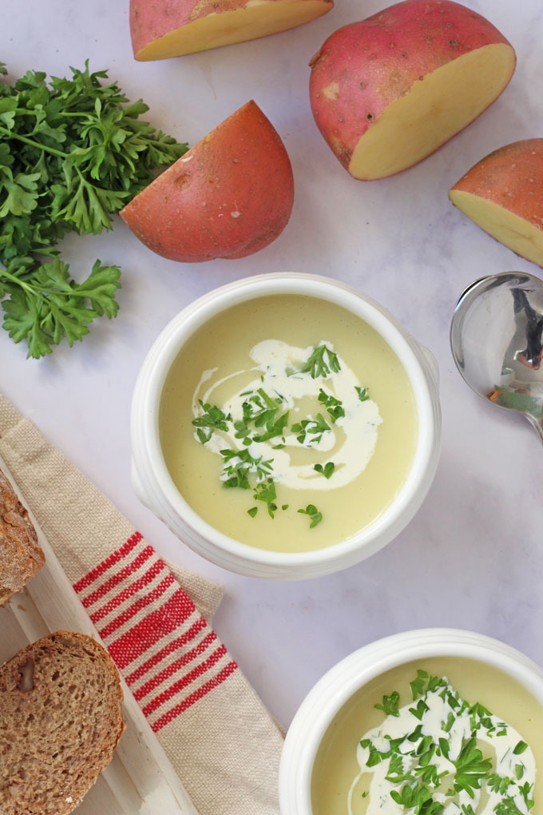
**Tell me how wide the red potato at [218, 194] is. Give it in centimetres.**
7.5 centimetres

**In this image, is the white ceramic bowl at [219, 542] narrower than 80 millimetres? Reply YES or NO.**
NO

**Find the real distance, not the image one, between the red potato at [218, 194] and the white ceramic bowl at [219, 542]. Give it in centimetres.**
15.8 centimetres

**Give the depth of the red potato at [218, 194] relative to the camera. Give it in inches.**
22.8 inches

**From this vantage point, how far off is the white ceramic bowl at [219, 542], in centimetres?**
52.9 centimetres

